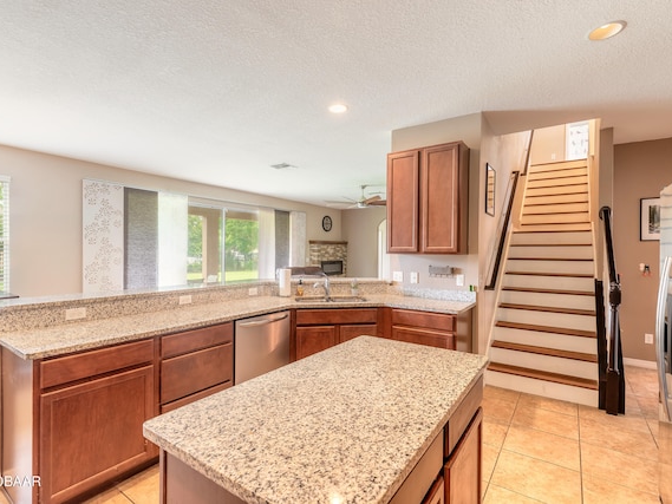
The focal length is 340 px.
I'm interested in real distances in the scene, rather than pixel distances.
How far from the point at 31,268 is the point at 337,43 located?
451 cm

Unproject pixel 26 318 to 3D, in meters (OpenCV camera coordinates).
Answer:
(-1.93, 0.41, 2.06)

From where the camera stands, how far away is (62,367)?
68.4 inches

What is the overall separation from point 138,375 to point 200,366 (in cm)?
44

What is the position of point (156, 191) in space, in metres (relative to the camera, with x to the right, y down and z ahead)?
(-2.91, -0.97, 5.42)

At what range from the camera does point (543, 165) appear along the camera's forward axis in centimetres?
668

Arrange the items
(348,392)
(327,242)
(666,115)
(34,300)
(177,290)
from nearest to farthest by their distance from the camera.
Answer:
(348,392) → (34,300) → (177,290) → (666,115) → (327,242)

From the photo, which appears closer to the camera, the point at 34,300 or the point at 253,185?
the point at 34,300

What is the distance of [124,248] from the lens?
4935 mm

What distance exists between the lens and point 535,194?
6.27 meters

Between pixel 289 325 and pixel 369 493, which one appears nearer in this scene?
pixel 369 493

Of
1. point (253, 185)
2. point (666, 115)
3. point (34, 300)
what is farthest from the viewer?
point (253, 185)

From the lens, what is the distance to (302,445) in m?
0.86

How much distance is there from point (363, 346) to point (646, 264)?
170 inches

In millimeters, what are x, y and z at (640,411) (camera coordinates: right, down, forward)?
(2635, 1382, 3051)

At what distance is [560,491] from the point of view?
2052 mm

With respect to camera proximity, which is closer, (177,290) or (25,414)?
(25,414)

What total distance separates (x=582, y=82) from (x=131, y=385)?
148 inches

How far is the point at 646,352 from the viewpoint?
165 inches

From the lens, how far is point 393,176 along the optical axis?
350 centimetres

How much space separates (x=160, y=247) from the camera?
5421 millimetres

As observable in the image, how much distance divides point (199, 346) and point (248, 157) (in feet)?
9.54

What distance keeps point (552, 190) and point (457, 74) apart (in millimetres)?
4691
